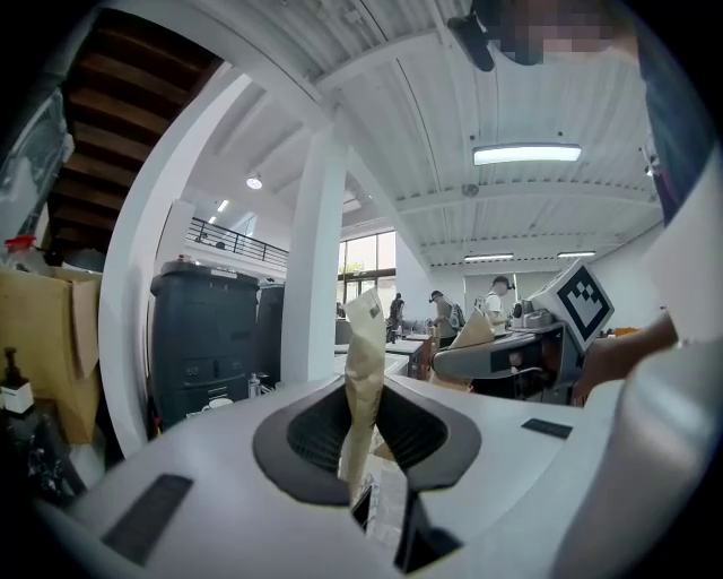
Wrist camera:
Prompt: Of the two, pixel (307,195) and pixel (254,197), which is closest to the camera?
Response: pixel (307,195)

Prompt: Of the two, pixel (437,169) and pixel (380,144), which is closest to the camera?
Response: pixel (380,144)

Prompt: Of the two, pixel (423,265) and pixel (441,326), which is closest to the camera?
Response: pixel (441,326)

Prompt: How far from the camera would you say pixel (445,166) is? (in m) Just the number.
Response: 1.66

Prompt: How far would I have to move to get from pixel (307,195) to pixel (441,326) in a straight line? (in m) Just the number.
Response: 2.82

